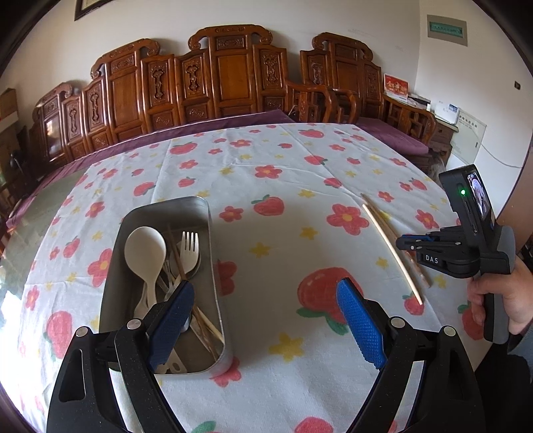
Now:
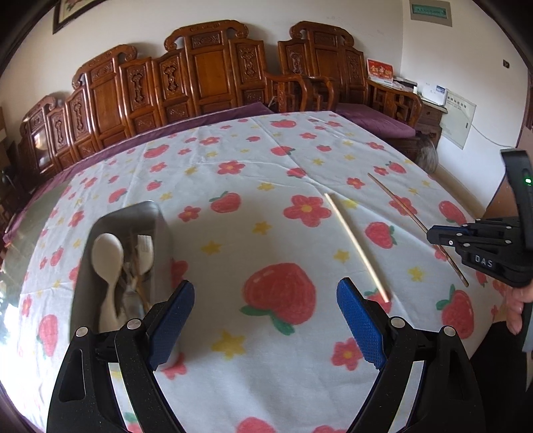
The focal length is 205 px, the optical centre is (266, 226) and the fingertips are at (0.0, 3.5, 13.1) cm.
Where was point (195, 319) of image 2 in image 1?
[249, 322]
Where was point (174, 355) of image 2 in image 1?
[227, 361]
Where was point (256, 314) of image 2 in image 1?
[312, 316]
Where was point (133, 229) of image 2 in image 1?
[171, 225]
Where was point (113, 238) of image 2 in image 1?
[153, 233]
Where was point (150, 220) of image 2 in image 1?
[193, 217]
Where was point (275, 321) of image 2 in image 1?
[330, 322]
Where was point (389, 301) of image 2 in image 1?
[422, 304]
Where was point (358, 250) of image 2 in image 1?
[395, 258]
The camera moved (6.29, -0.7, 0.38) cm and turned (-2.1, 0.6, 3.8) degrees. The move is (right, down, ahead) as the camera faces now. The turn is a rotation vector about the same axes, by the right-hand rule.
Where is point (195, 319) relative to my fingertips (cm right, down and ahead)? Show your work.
In image 1: (249, 322)
Lens distortion: too large to triangulate
Estimated depth ≈ 19.4 cm
Right of the camera ≈ -7.5 cm
Down from the camera ≈ 9.9 cm
Offset = (right, down, depth) − fingertips = (-7.5, 9.9, 19.4) − (0.0, 3.5, 13.1) = (-7.5, 6.4, 6.3) cm
Would closing now pinch that exact spot? no
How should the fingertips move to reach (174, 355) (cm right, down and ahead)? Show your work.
In image 1: (227, 361)
Lens distortion: too large to triangulate
Estimated depth ≈ 15.6 cm
Right of the camera ≈ -8.9 cm
Down from the camera ≈ 12.6 cm
Offset = (right, down, depth) − fingertips = (-8.9, 12.6, 15.6) − (0.0, 3.5, 13.1) = (-8.9, 9.1, 2.5) cm
Would closing now pinch that exact spot? no
